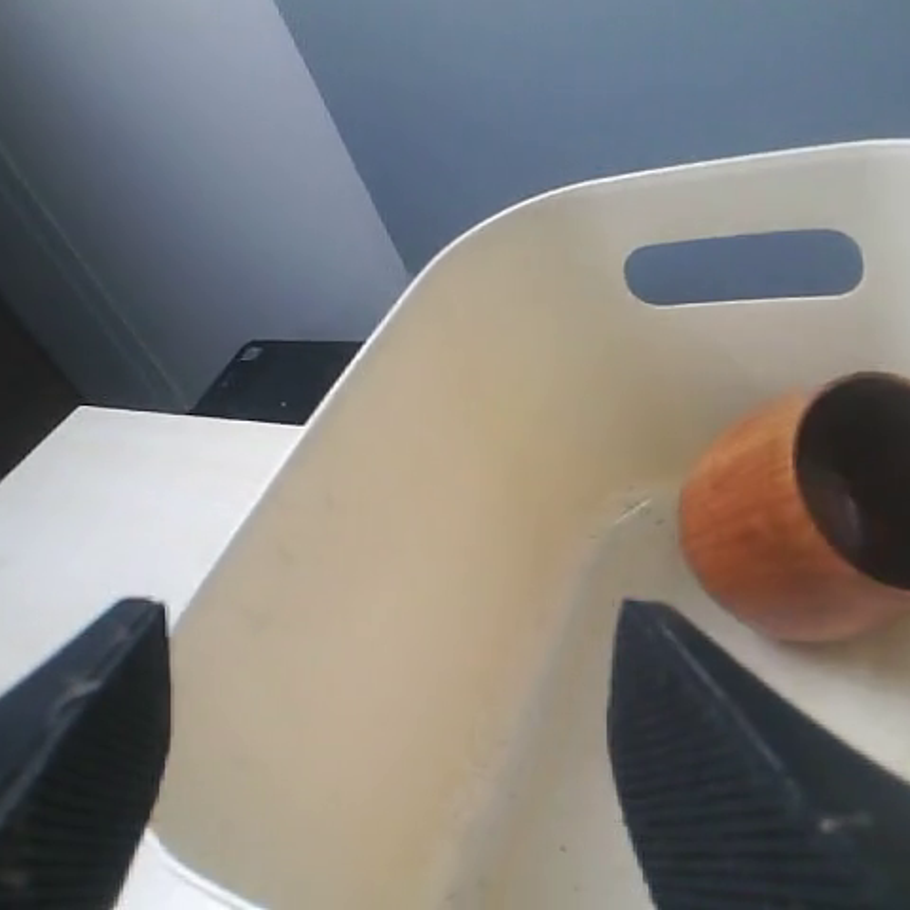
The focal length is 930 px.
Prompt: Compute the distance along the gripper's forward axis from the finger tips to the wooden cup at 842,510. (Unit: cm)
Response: 18.4 cm

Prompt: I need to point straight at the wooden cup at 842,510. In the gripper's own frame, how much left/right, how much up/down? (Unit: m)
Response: 0.153 m right; 0.069 m down

